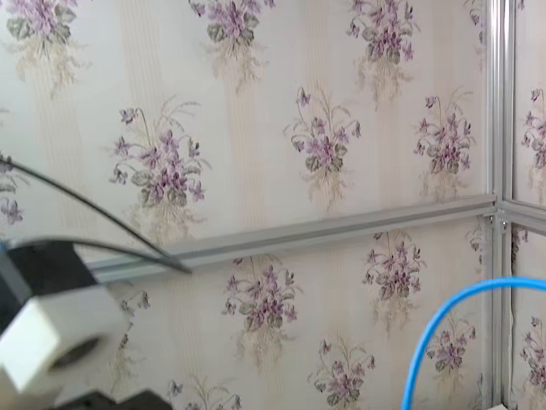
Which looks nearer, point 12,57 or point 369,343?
point 12,57

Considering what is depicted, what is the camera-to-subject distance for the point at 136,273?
648 millimetres

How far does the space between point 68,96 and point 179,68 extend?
0.134 metres

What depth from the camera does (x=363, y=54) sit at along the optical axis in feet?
2.248

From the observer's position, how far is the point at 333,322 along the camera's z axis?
0.747 metres

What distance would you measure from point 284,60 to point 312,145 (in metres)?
0.123

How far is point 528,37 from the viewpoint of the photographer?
2.128 feet

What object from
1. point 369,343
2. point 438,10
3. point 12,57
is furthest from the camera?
point 369,343

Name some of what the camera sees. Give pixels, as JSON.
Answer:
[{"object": "blue cable", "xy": [543, 290]}]

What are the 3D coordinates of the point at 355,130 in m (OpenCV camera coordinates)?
(0.136, -0.112, 0.703)

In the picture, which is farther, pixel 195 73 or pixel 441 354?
pixel 441 354

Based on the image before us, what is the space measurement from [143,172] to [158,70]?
0.422 feet

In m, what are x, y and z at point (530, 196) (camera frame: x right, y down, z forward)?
(0.452, -0.016, 0.688)

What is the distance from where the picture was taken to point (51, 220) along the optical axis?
65.9cm

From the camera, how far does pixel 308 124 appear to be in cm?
69.0

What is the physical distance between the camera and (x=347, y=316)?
0.748 metres

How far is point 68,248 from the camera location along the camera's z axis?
21.1 centimetres

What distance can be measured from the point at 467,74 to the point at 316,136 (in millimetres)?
287
